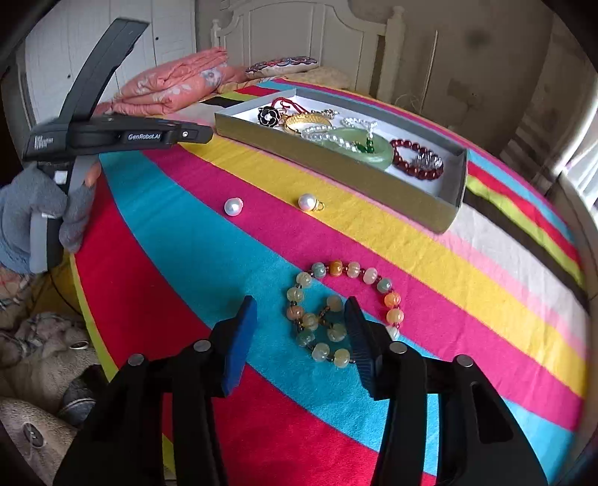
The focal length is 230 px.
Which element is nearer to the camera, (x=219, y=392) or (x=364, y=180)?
(x=219, y=392)

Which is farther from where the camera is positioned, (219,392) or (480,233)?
(480,233)

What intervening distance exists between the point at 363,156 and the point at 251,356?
18.9 centimetres

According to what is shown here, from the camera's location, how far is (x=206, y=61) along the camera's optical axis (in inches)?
33.94

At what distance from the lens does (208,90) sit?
95.4 centimetres

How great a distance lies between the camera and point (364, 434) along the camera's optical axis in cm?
8.4

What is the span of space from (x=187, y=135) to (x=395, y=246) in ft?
0.665

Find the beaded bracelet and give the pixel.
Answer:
(338, 312)

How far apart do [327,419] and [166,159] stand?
29.8cm

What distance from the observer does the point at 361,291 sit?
137mm

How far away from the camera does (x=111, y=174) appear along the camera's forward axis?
22.3 cm

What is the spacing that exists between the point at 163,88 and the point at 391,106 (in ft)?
3.355

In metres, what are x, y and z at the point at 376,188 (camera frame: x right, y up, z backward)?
(0.063, 0.048, -0.180)

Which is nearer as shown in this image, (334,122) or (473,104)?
(334,122)

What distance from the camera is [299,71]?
87.0 cm

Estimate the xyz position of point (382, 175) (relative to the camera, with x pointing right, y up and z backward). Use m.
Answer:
(0.064, 0.056, -0.168)

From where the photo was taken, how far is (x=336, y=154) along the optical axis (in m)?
0.182

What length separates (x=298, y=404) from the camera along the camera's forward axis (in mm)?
95
